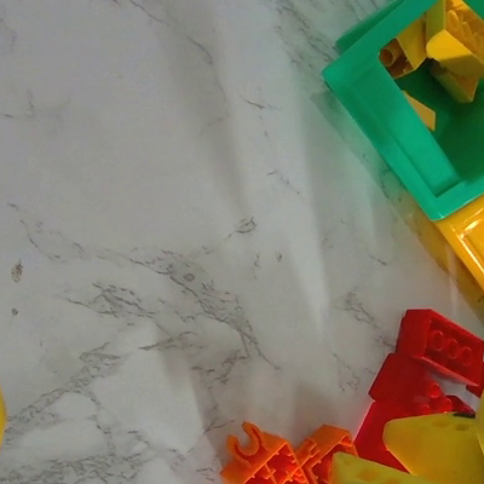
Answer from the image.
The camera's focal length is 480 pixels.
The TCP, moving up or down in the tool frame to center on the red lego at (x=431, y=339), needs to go 12.2 cm down.
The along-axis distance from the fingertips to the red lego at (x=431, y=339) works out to 16.4 cm.
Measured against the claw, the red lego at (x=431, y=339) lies right.
